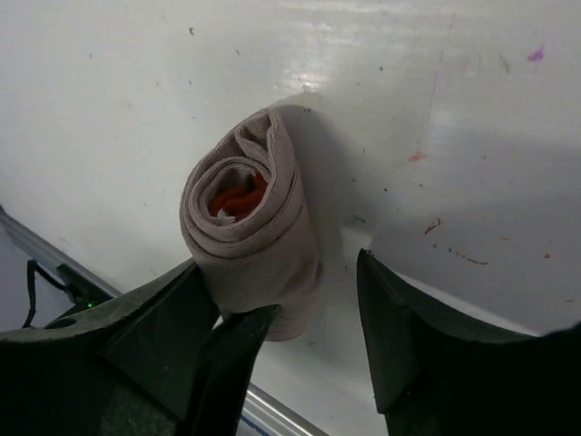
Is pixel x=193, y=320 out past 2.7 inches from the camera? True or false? true
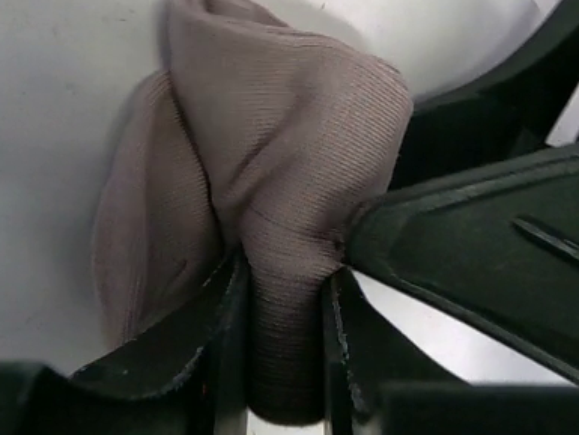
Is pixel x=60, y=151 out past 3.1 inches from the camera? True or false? true
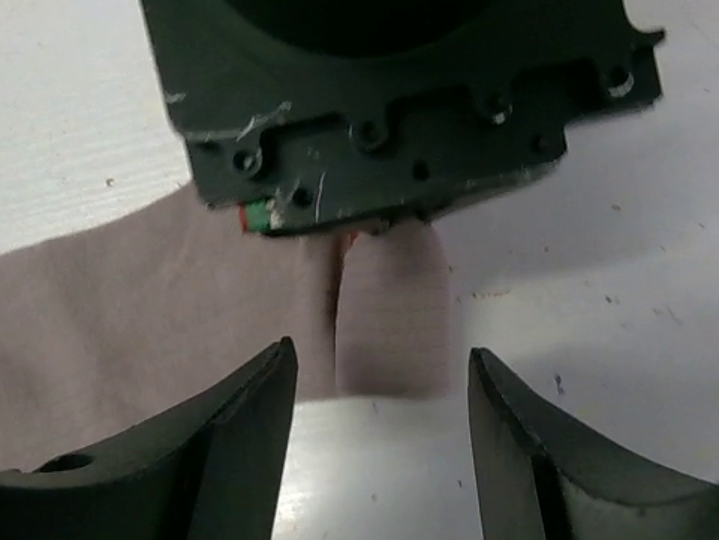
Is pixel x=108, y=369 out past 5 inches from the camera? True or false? true
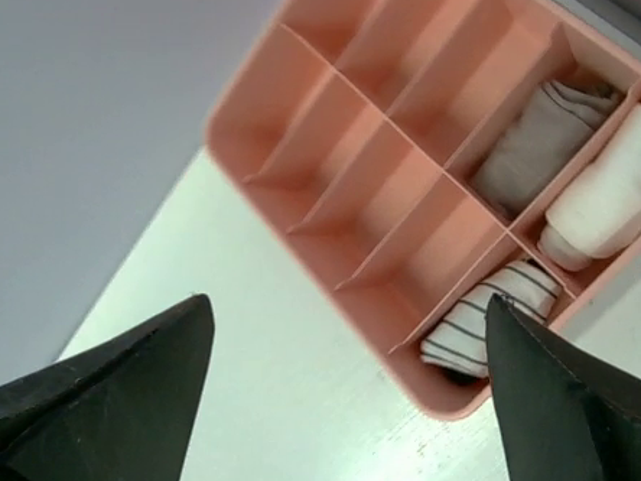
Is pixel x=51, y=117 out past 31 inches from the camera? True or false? false
